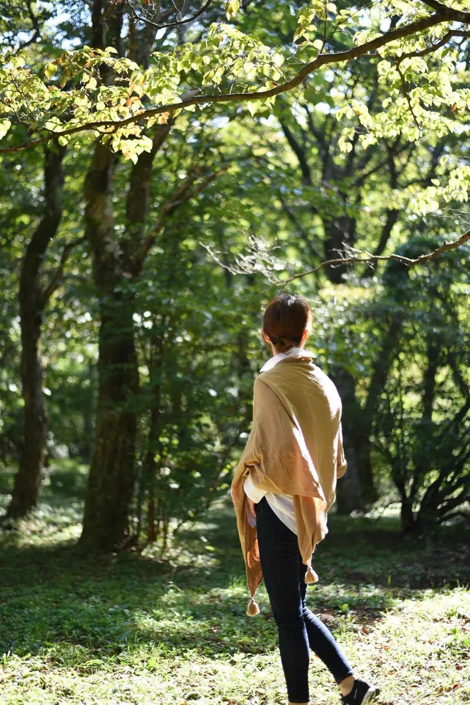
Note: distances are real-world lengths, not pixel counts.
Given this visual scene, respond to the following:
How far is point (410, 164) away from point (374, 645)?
11135 millimetres

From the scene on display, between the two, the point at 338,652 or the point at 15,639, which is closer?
the point at 338,652

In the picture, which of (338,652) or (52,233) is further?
(52,233)

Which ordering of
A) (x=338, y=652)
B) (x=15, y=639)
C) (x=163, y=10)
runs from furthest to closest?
(x=163, y=10) → (x=15, y=639) → (x=338, y=652)

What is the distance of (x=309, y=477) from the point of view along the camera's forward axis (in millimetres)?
2756

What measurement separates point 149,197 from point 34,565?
15.8 ft

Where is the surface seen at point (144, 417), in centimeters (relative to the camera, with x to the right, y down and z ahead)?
(-109, 77, 780)

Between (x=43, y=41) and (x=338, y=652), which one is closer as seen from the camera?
(x=338, y=652)

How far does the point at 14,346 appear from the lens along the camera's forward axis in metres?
12.6

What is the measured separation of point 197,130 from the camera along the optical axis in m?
8.69

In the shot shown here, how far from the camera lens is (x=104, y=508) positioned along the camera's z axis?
7750mm

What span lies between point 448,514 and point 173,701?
5.63 metres

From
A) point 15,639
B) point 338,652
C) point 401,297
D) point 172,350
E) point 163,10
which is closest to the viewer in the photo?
point 338,652

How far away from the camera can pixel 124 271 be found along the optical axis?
26.3 ft

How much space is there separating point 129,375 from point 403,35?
540 centimetres

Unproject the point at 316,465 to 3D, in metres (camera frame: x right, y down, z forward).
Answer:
(0.36, 0.51, 2.92)

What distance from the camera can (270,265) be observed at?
6.14 metres

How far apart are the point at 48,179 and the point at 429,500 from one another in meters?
6.97

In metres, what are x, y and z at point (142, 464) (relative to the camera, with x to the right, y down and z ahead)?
(-1.08, 1.30, 7.58)

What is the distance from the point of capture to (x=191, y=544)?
818 centimetres

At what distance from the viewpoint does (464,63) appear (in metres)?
6.68

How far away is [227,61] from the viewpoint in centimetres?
381

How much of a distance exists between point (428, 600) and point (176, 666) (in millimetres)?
2217
